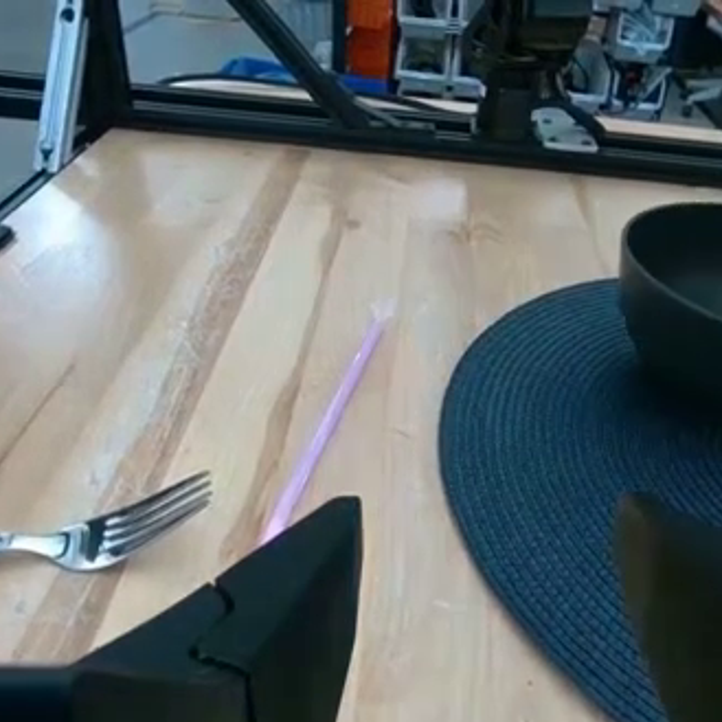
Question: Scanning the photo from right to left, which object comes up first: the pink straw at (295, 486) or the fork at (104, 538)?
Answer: The pink straw

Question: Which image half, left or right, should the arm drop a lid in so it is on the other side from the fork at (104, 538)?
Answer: Right

